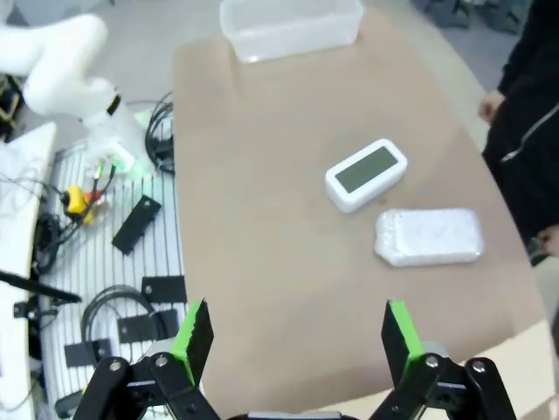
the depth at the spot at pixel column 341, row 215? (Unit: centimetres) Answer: Approximately 52.3 centimetres.
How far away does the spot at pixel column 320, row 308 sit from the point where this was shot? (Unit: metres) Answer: Close to 0.468 metres.
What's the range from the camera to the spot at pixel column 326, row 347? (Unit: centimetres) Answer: Approximately 44.3 centimetres.
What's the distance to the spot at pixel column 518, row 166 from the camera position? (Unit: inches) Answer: 20.5 inches.
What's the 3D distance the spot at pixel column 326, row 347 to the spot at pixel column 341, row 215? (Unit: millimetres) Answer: Around 215 millimetres.
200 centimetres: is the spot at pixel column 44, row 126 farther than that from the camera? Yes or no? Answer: no
